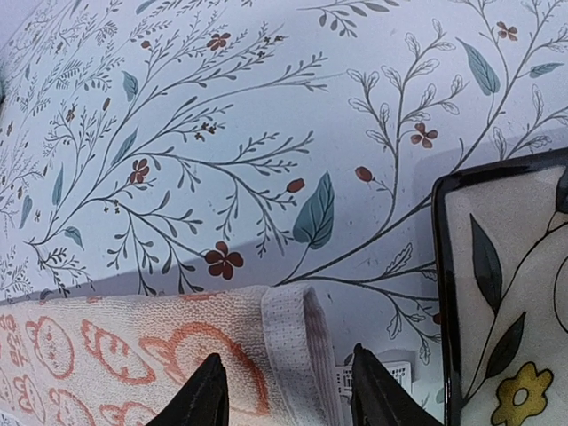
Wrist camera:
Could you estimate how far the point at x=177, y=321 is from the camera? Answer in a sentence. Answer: The camera is separated from the point at x=177, y=321 by 0.116 m.
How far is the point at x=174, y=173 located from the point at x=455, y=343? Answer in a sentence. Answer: The segment joining the point at x=174, y=173 and the point at x=455, y=343 has a length of 0.154 m.
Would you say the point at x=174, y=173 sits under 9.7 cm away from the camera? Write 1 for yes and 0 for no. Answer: 0
